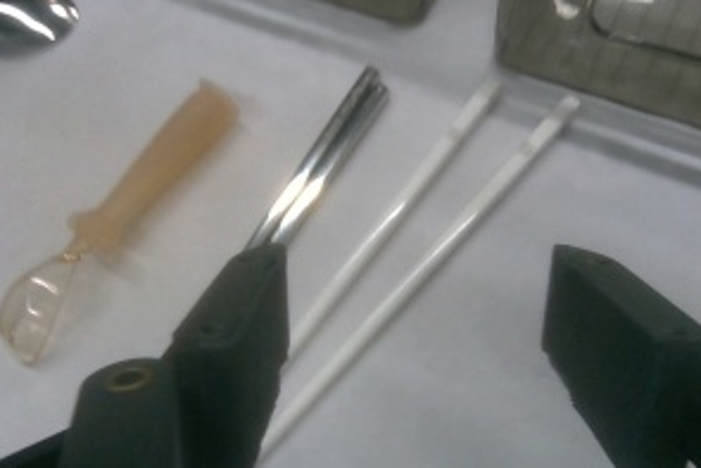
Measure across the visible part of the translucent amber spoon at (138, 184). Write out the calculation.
Physical size ≈ 12.7 cm
Opposite edges: (7, 343), (218, 89)
Size in pixels = sqrt((218 - 7)^2 + (343 - 89)^2) = 330 px
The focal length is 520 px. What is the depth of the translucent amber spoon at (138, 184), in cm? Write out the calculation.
Depth = focal length * physical size / size in pixels = 520 * 12.7 / 330 = 20.0 cm
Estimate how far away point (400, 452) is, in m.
0.16
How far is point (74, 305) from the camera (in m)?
0.20
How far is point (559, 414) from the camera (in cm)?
16.1
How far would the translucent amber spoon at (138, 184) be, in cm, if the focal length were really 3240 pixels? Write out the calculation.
Depth = focal length * physical size / size in pixels = 3240 * 12.7 / 330 = 124.7 cm
